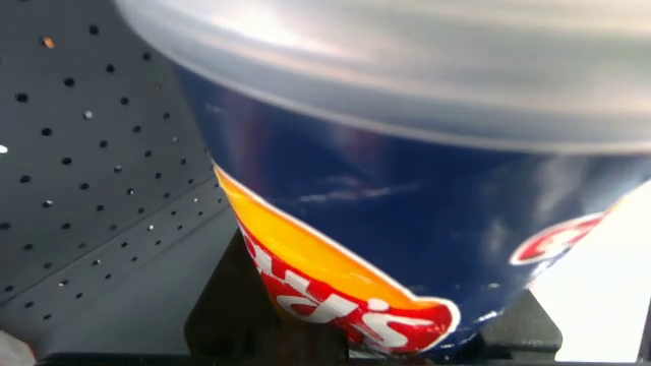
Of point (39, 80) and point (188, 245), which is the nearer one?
point (39, 80)

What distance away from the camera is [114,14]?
19.8 centimetres

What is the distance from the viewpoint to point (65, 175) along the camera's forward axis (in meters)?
0.222

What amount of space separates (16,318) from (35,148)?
142 mm

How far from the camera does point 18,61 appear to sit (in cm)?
17.6

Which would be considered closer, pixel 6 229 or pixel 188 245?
pixel 6 229

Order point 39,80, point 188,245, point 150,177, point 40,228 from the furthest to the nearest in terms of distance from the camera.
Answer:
point 188,245 > point 150,177 > point 40,228 > point 39,80

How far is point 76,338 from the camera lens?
27.2 cm

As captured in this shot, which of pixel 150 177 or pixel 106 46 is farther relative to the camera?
pixel 150 177

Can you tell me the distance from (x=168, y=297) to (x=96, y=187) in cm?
11.9

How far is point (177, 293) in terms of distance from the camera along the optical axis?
30.4 cm

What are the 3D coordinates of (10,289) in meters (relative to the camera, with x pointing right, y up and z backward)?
(-0.224, -0.073, -0.233)

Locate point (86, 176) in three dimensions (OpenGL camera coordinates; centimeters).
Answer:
(-16.9, 0.7, -23.4)

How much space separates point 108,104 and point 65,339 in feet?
0.659

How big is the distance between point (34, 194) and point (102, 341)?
13.7 centimetres

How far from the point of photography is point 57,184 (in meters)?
0.221

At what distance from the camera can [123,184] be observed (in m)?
0.260

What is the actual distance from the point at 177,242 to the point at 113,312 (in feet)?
0.269

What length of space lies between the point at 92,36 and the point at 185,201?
0.539ft

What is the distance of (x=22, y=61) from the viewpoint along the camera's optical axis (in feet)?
0.579

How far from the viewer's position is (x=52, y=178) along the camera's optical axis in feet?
0.709

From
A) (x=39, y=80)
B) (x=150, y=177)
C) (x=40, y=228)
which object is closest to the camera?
(x=39, y=80)

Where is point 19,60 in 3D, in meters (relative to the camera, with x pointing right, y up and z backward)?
(-0.163, 0.067, -0.175)
